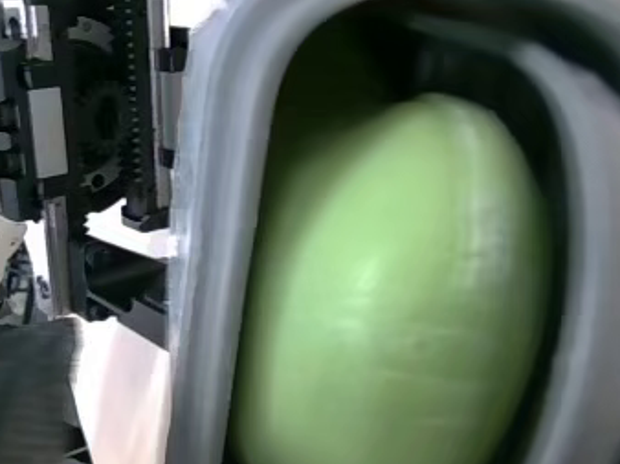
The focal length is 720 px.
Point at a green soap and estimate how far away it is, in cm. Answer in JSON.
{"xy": [398, 290], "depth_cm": 5.6}
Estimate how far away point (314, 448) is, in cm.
6.1
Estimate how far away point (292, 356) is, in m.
0.061
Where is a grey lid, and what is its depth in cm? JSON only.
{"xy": [529, 19], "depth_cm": 6.3}
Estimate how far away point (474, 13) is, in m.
0.063
